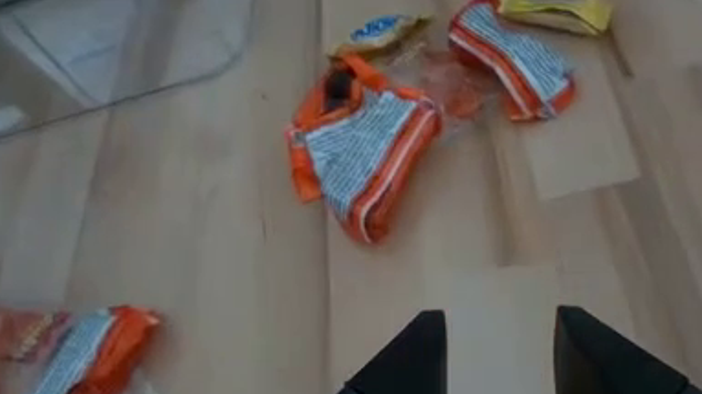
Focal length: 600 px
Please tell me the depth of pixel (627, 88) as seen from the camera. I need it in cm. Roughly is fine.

25 centimeters

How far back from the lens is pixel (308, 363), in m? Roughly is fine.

0.24 meters

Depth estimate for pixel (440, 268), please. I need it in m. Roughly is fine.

0.24 meters

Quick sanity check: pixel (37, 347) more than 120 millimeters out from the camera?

yes

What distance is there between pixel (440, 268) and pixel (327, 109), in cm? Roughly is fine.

10 centimeters

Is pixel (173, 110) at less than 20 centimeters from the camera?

no

